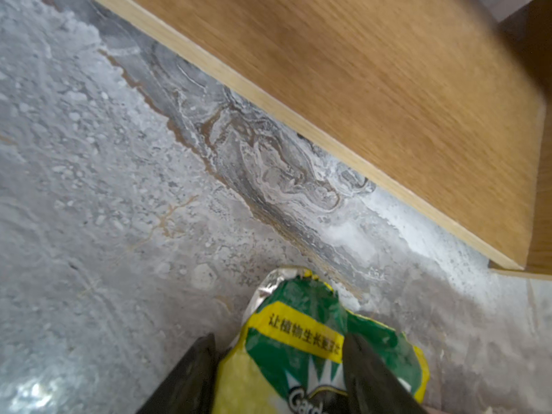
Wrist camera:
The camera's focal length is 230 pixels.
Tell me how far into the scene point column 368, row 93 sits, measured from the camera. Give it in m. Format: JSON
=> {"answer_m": 0.119}
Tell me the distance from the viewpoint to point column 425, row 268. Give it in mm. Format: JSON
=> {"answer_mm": 148}
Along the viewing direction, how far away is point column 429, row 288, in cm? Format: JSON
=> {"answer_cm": 14.8}
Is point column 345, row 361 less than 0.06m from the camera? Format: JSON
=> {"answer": false}
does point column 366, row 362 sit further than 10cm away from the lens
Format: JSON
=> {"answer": false}
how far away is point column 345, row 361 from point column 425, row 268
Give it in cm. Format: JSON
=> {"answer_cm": 9.4}
